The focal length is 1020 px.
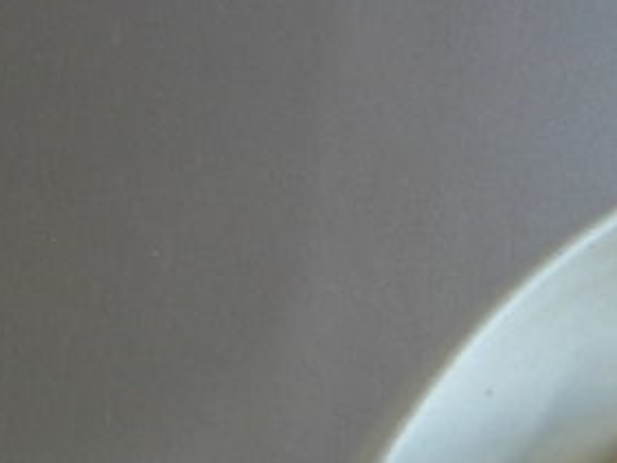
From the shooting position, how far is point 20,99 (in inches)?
12.35

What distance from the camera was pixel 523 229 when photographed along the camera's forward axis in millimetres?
398

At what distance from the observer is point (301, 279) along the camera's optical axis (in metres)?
0.360

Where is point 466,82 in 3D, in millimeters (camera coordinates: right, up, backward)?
(57, 54, -384)

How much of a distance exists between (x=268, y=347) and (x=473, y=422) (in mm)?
190

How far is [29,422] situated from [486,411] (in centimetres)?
19.3

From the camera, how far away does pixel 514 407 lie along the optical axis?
0.173 metres

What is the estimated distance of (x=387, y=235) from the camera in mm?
373

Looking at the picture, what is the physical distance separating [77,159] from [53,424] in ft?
0.284

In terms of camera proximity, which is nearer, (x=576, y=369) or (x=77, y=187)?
(x=576, y=369)

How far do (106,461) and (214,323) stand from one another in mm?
58

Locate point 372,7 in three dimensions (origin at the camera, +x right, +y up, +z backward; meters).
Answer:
(0.022, 0.079, -0.365)

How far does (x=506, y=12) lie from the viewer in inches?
15.32

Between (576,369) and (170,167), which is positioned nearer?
(576,369)

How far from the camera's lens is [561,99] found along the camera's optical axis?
40.2 centimetres

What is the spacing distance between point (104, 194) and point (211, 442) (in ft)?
0.305

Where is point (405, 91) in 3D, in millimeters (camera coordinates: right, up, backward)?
(34, 50, -373)

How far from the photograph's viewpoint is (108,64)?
32.6cm

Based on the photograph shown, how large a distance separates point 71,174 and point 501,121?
6.45 inches

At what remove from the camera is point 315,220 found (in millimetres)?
361
